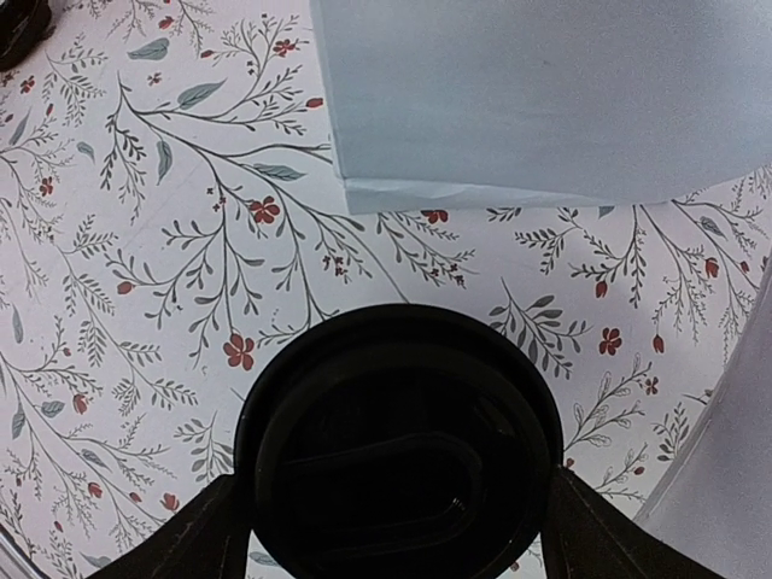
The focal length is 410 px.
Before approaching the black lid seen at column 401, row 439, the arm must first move 0.2 cm to the right and 1.1 cm up.
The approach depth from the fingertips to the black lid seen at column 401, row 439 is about 1.0 cm.
